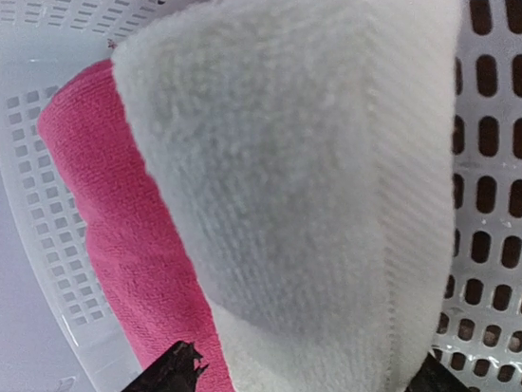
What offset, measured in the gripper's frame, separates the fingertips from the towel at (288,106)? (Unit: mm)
Left by 2 mm / up by 78 mm / back by 6 mm.
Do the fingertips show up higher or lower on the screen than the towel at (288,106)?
Lower.
